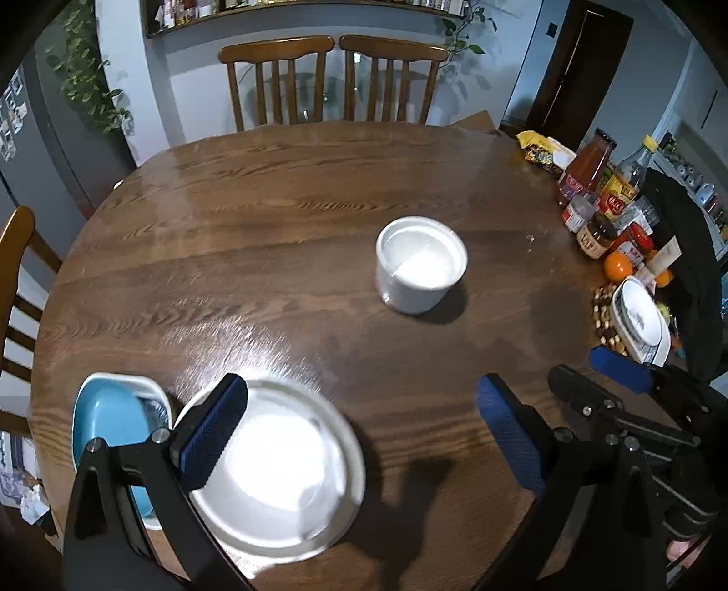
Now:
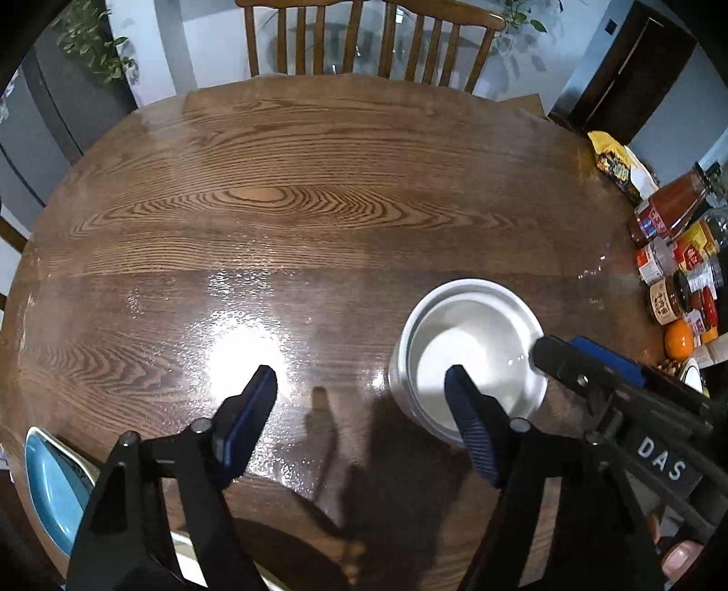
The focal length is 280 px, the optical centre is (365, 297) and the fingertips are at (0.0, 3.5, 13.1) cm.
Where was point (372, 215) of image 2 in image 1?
[356, 208]
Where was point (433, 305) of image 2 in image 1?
[395, 232]
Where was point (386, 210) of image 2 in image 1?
[364, 205]
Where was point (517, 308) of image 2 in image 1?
[450, 237]
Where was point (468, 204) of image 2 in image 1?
[421, 196]
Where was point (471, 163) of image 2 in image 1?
[421, 172]
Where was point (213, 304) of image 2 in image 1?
[254, 266]
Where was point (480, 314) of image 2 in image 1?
[427, 242]
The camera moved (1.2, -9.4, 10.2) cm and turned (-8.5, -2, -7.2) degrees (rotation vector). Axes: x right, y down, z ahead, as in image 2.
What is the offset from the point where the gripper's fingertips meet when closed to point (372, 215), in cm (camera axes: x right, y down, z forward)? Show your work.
Same point in image 1: (356, 208)
Lens distortion: small
Without the rotation = (356, 208) rotated by (8.5, 2, 7.2) degrees = (380, 160)
Shift in y = 160 - 215 = -55 px
Pixels from centre = 160 - 297 = -137 px
Depth = (focal length · move down - pixels from centre · move ahead) / shift = (280 · (-9.4) - (-137) · 10.2) / (-55) = (-2632 - (-1397.4)) / (-55) = -1234.6 / (-55) = 22.4 cm
Right of the camera = (x - centre x) · depth / focal length = (372 - 365) · 22.4 / 280 = 0.6 cm
Down from the camera = (y - centre y) · depth / focal length = (215 - 297) · 22.4 / 280 = -6.6 cm
Offset = (right, down, depth) - fingertips = (0.6, -6.6, 22.4) - (0.0, 3.5, 13.1) = (0.6, -10.1, 9.3) cm
Would closing now pinch that exact spot? no
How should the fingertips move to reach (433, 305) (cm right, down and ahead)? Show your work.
Same point in image 1: (395, 232)
Lens distortion: small
Without the rotation = (395, 232) rotated by (8.5, 2, 7.2) degrees = (418, 191)
Shift in y = 191 - 305 = -114 px
Pixels from centre = 191 - 297 = -106 px
Depth = (focal length · move down - pixels from centre · move ahead) / shift = (280 · (-9.4) - (-106) · 10.2) / (-114) = (-2632 - (-1081.2)) / (-114) = -1550.8 / (-114) = 13.6 cm
Right of the camera = (x - centre x) · depth / focal length = (433 - 365) · 13.6 / 280 = 3.3 cm
Down from the camera = (y - centre y) · depth / focal length = (305 - 297) · 13.6 / 280 = 0.4 cm
Offset = (right, down, depth) - fingertips = (3.3, 0.4, 13.6) - (0.0, 3.5, 13.1) = (3.3, -3.1, 0.5) cm
Would closing now pinch that exact spot? no
